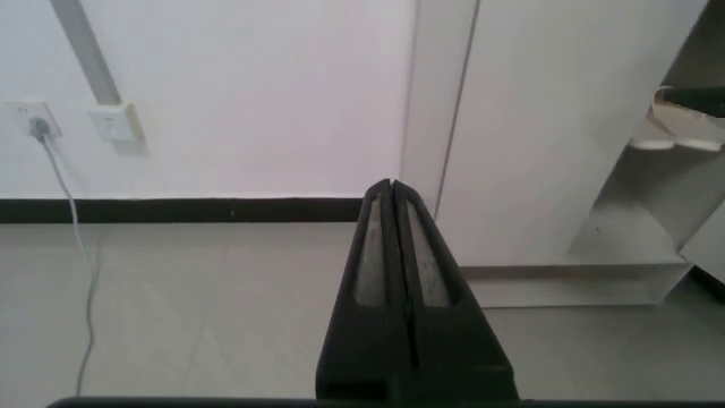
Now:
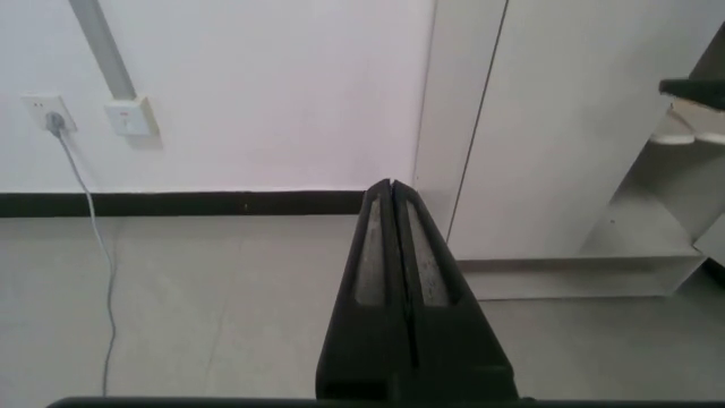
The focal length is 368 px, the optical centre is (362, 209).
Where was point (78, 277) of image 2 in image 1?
[59, 284]
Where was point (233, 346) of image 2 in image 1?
[214, 354]
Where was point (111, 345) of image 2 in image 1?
[88, 353]
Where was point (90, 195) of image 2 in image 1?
[73, 201]
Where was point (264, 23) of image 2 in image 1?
[248, 29]
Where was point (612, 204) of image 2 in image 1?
[596, 211]
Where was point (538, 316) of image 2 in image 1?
[525, 325]
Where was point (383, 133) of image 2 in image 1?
[369, 140]
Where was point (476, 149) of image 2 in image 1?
[455, 153]
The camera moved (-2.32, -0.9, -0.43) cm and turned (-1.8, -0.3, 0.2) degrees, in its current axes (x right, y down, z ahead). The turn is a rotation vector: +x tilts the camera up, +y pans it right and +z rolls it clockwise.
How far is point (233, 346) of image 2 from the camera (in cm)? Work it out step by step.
Same point in image 1: (214, 354)
Lens distortion: small
Corrected for the turn = (214, 354) rotated by (1.8, 0.3, -0.2) degrees = (218, 341)
Parallax in x = 218 - 233 = -15 px
Pixels from centre = 218 - 362 = -144 px
Depth = (focal length · move right - pixels from centre · move ahead) / parallax = (368 · (-2.32) - (-144) · (-0.43)) / (-15) = (-853.76 - 61.92) / (-15) = -915.68 / (-15) = 61.0 cm
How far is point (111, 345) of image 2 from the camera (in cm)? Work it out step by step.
Same point in image 1: (88, 353)
Lens distortion: small
Corrected for the turn = (88, 353) rotated by (1.8, 0.3, -0.2) degrees = (95, 340)
Parallax in x = 95 - 111 = -16 px
Pixels from centre = 95 - 362 = -267 px
Depth = (focal length · move right - pixels from centre · move ahead) / parallax = (368 · (-2.32) - (-267) · (-0.43)) / (-16) = (-853.76 - 114.81) / (-16) = -968.57 / (-16) = 60.5 cm
